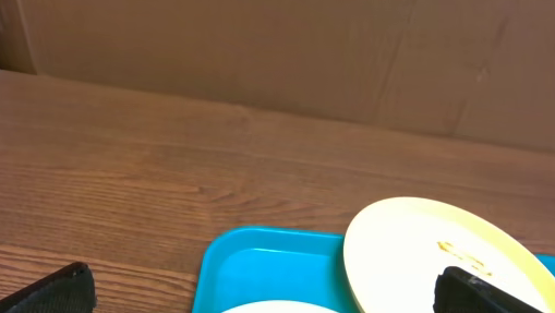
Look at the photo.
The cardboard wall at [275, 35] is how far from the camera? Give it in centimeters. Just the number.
55
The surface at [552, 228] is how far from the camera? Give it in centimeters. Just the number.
43
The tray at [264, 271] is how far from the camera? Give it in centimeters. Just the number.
31
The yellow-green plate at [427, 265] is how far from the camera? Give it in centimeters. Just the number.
32
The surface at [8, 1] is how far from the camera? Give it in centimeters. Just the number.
56
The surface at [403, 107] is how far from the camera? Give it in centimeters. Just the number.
60
